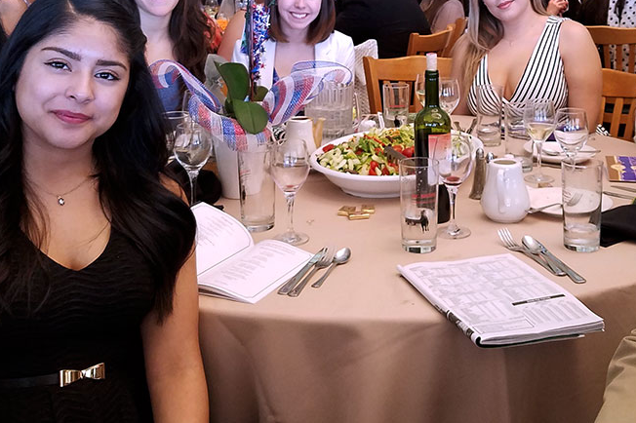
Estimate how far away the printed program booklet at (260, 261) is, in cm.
185.3
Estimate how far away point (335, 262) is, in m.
1.863
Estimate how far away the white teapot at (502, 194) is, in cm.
209.0
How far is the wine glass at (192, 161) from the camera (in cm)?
211.5
